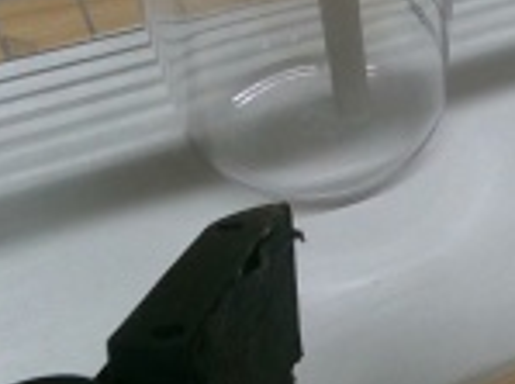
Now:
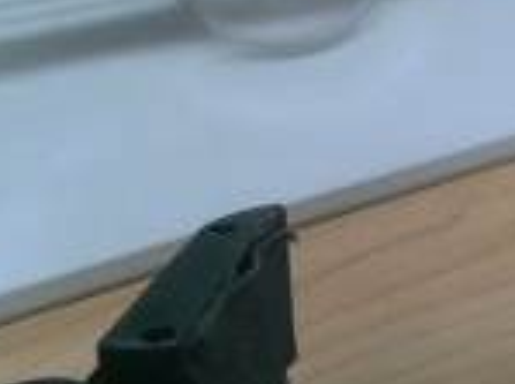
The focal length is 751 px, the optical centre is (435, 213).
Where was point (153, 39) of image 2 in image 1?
[166, 189]
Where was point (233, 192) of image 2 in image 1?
out of view
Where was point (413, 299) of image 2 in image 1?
out of view
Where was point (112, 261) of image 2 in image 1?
out of view
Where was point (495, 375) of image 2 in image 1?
out of view
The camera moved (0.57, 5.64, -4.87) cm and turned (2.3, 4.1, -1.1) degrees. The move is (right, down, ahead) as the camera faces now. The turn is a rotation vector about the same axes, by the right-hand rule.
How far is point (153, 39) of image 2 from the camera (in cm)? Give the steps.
In image 1: (166, 189)
Lens distortion: small
Corrected for the turn = (166, 189) rotated by (-2.3, -4.1, 1.1) degrees = (104, 213)
Shift in y = 213 − 39 = 174 px
Pixels from centre = 213 − 213 = 0 px
Depth = (focal length × move down − pixels from centre × move ahead) / shift = (751 × 5.64 − 0 × (-4.87)) / 174 = (4235.64 − 0) / 174 = 4235.64 / 174 = 24.3 cm
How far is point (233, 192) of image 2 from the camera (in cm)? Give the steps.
In image 1: out of view, so can't triangulate
Estimated depth ≈ 20.8 cm
